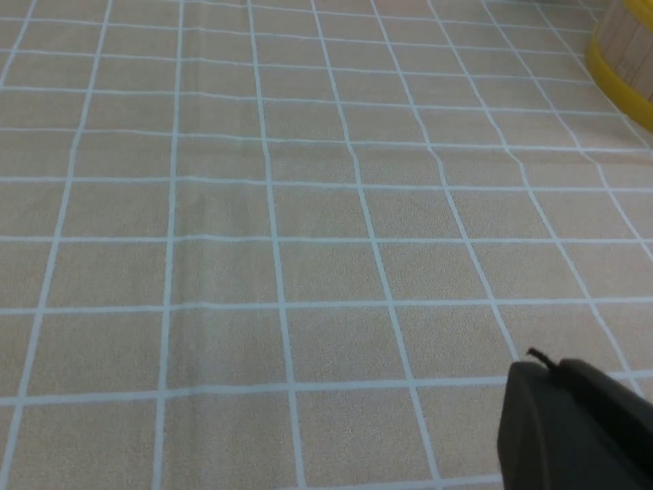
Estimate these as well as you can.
Point (441, 27) is at a depth of 19.0 in.
From point (321, 373) to point (223, 442) it is 1.8 in.
Along the camera's viewing axis, point (101, 95) is 13.4 in out.
Point (223, 442) sits 8.2 in from the camera.
In terms of distance to the camera, between point (230, 240) and point (321, 373) the larger belongs to point (230, 240).
Point (409, 271) sits 11.2 in from the camera.
Point (441, 27) and point (409, 271) sit about 10.7 in from each other.
distance from point (101, 95) to point (481, 374) is roughly 9.8 in
